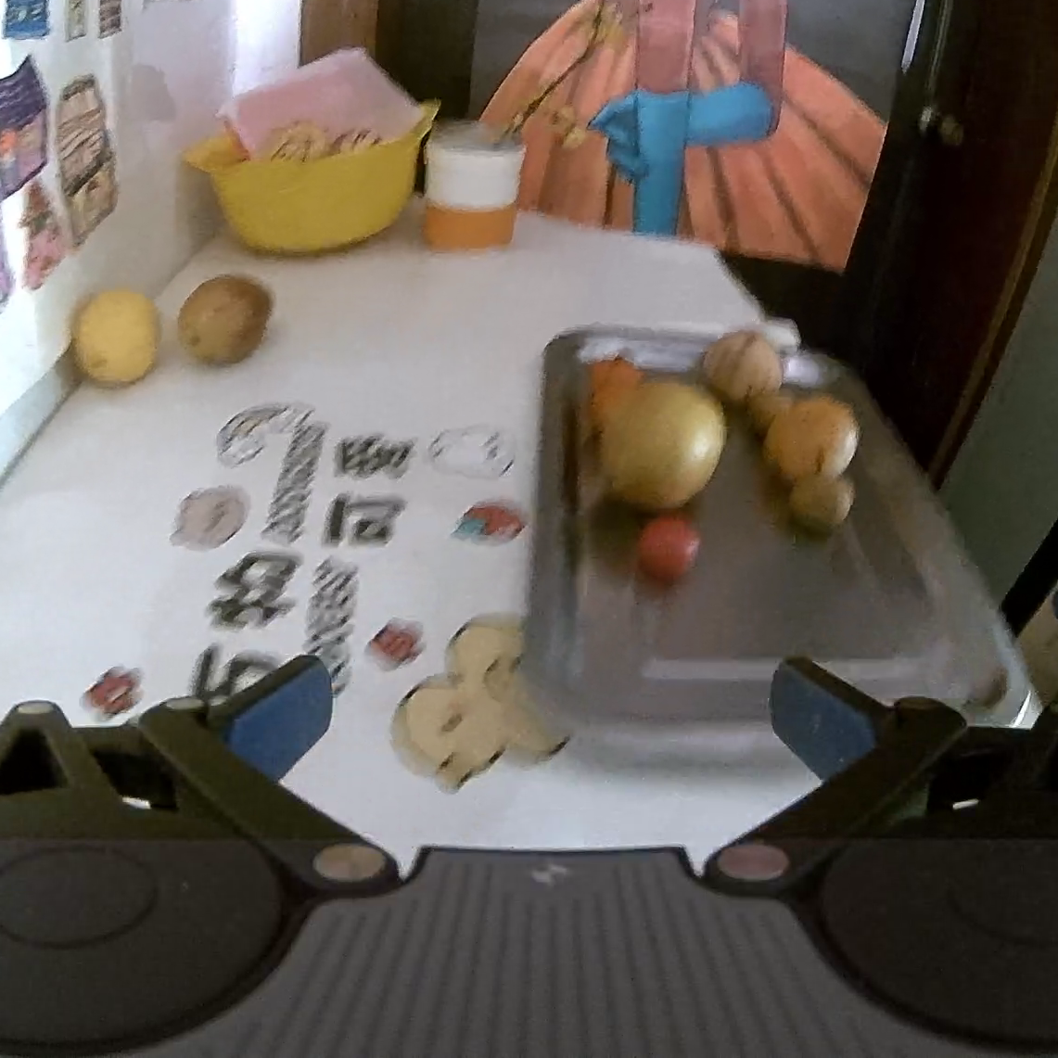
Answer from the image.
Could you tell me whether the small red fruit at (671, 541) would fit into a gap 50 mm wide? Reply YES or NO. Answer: YES
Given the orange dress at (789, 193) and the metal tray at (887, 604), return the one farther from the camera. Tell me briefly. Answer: It's the orange dress.
